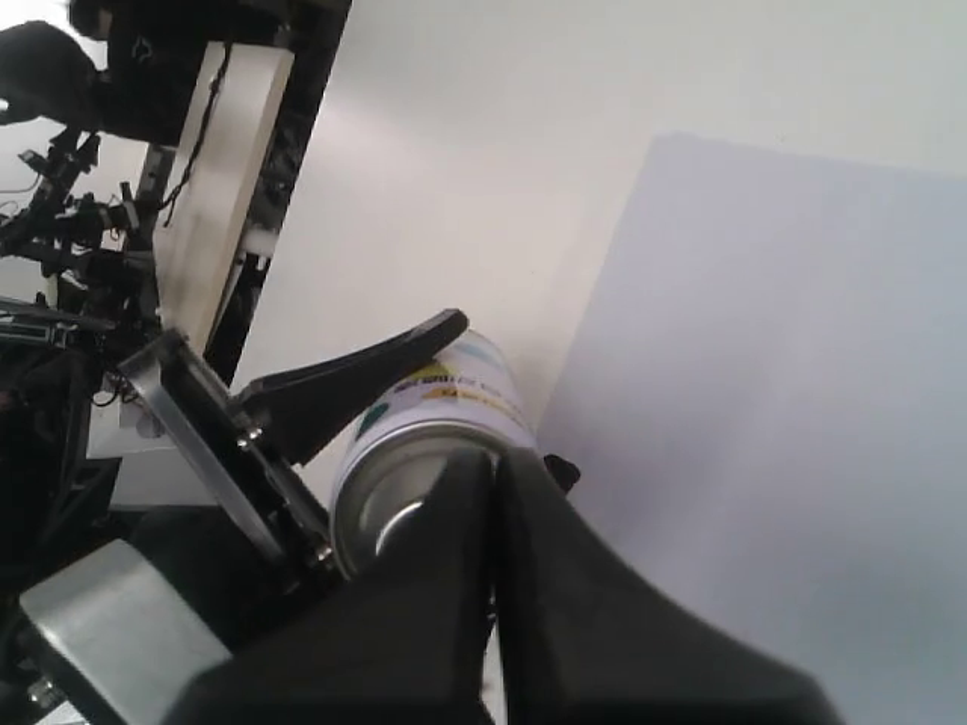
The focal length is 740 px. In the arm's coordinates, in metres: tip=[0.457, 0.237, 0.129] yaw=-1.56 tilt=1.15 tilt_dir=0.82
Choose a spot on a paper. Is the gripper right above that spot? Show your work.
Paper: at (786, 393)
Spot straight below the gripper: (960, 563)
Offset right in the image ≈ -0.045 m
Offset up in the image ≈ 0.054 m
Image right, in the arm's axes = (cos(yaw), sin(yaw)) = (cos(-1.56), sin(-1.56)) = (0.011, -1.000)
Image up, in the arm's axes = (-sin(yaw), cos(yaw)) = (1.000, 0.011)
Move = offset right · image right + offset up · image up = -0.045 · (0.011, -1.000) + 0.054 · (1.000, 0.011) = (0.054, 0.046) m
Goal = tip + move = (0.457, 0.237) + (0.054, 0.046) = (0.511, 0.283) m
Length of the move = √(0.054² + 0.046²) = 0.071 m
Lined up (within 0.02 m)? 0.071 ≥ 0.02, so no
